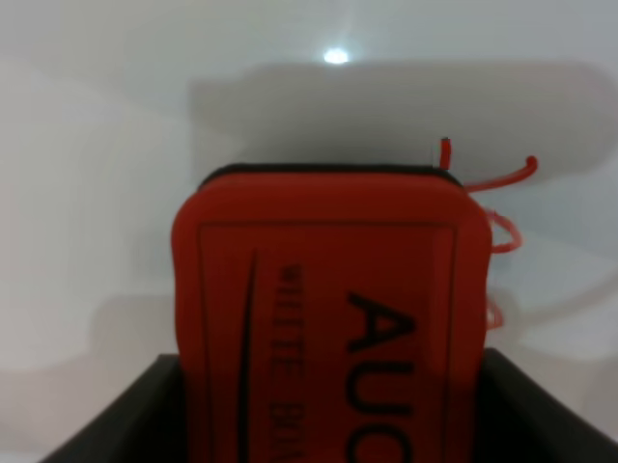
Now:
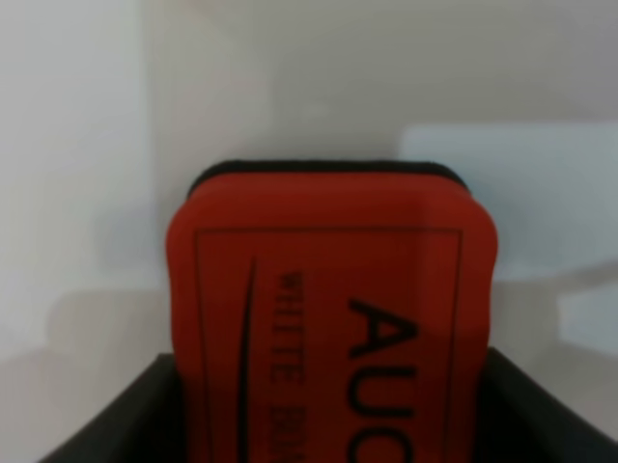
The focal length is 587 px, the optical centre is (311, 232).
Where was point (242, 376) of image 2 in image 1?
moved
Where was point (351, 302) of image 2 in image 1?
moved
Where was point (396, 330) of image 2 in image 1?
moved
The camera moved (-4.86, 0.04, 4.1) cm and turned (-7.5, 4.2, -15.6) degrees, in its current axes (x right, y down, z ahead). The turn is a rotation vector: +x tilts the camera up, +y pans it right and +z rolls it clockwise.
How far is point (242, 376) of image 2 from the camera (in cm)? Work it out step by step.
Same point in image 1: it moved, so can't triangulate
Depth by eye ~ 11.6 cm
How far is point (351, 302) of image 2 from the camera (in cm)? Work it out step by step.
Same point in image 1: it moved, so can't triangulate
Depth by eye ~ 11.2 cm
